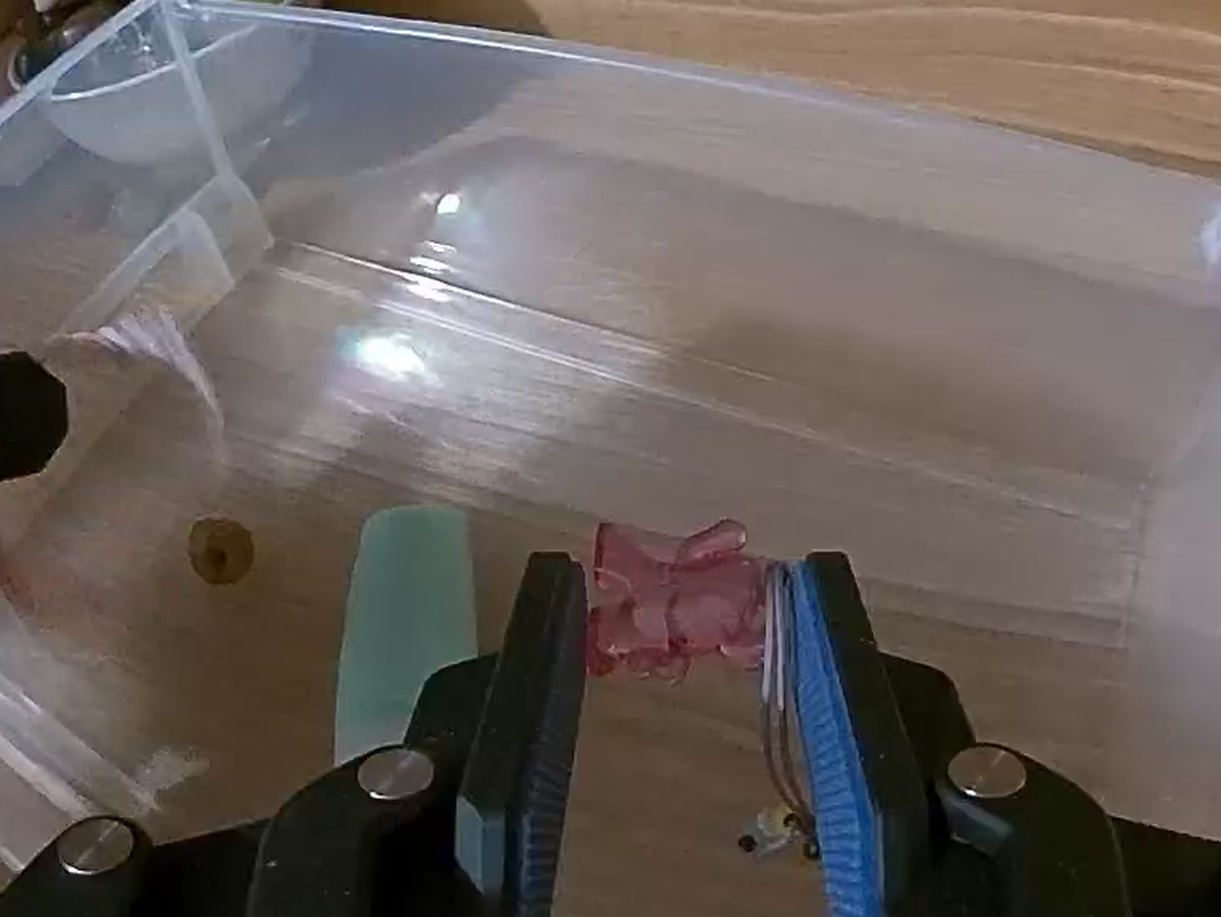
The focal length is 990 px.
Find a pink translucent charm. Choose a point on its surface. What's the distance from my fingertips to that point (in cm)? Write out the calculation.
Where the fingertips would meet: pixel (685, 613), depth ≈ 12.9 cm
Pink translucent charm: pixel (672, 598), depth ≈ 12.8 cm
Forward = object depth − fingertip depth = 12.8 − 12.9 = -0.1 cm
Right of the fingertips ≈ -0.2 cm
Down from the fingertips ≈ -0.2 cm
Distance = √(forward² + right² + down²) = √((-0.1)² + (-0.2)² + (-0.2)²) = 0.3 cm
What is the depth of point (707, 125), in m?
0.176
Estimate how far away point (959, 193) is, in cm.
16.6
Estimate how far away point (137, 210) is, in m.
0.222
